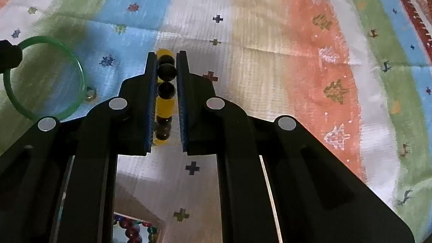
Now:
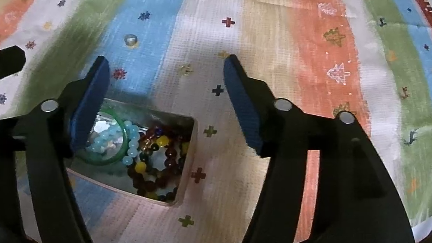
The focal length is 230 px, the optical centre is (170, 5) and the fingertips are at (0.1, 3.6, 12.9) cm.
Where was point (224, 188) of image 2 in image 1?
out of view
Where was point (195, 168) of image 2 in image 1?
out of view
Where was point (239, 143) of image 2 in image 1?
[216, 235]
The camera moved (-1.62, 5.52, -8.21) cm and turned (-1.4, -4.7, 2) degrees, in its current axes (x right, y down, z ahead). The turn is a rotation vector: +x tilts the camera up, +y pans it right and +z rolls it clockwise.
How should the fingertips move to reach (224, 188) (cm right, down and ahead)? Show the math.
Match in image 1: out of view, so can't triangulate
Depth by eye ≈ 18.3 cm
Right of the camera ≈ 5.8 cm
Down from the camera ≈ 19.6 cm
From the fingertips = (right, down, depth) − fingertips = (5.8, 19.6, 18.3) − (0.1, 3.6, 12.9) = (5.7, 16.0, 5.4) cm
Between the fingers? no
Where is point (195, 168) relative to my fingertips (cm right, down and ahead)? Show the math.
Match in image 1: out of view, so can't triangulate
Depth by eye ≈ 20.6 cm
Right of the camera ≈ 2.7 cm
Down from the camera ≈ 18.0 cm
From the fingertips = (right, down, depth) − fingertips = (2.7, 18.0, 20.6) − (0.1, 3.6, 12.9) = (2.6, 14.4, 7.7) cm
Between the fingers? no
